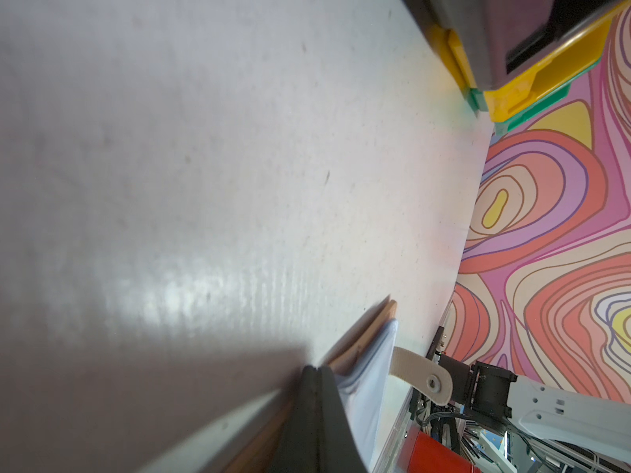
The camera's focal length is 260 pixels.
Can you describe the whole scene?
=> A close, tilted view looks across a shiny pale surface, with dark gripper tips and a folded brown and white item at the bottom. Grey, yellow and green objects sit at the top right, beside a brightly coloured swirling pattern. At the lower right are a white and black mechanical arm-like part and a tangle of cables.
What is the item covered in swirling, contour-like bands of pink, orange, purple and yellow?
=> It looks like a sheet or panel printed with a colourful abstract pattern.
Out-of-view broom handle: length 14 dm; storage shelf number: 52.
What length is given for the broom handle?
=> 14 dm
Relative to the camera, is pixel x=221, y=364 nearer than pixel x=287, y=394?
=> yes
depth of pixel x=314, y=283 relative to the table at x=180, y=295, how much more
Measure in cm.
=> With the table at x=180, y=295 set to zero depth, pixel x=314, y=283 sits at 3.9cm.
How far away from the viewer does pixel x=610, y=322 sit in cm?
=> Seen from the camera, pixel x=610, y=322 lies at a depth of 56.7cm.
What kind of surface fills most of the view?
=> A smooth, glossy, pale tabletop
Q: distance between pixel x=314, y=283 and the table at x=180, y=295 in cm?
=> The distance from pixel x=314, y=283 to the table at x=180, y=295 is 4.6cm.
